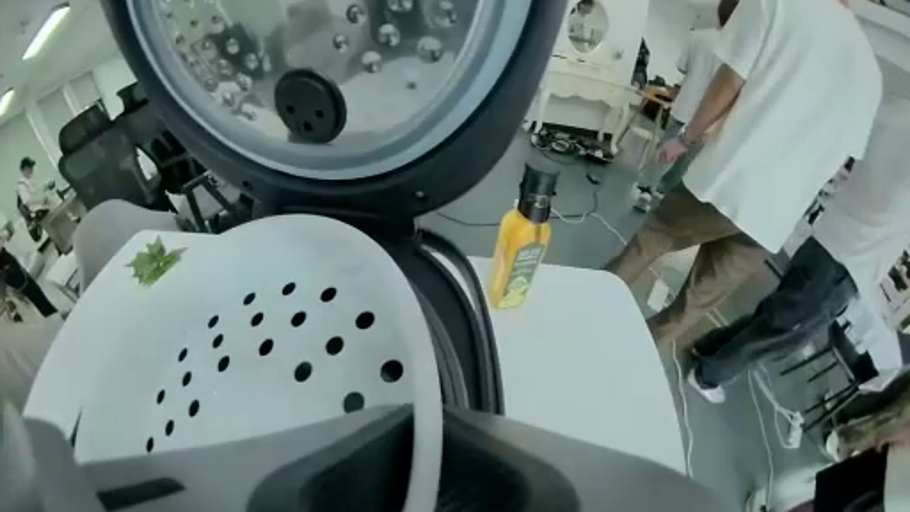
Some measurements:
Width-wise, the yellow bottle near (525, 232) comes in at 0.054 metres.
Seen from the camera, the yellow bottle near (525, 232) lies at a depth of 0.273 metres.
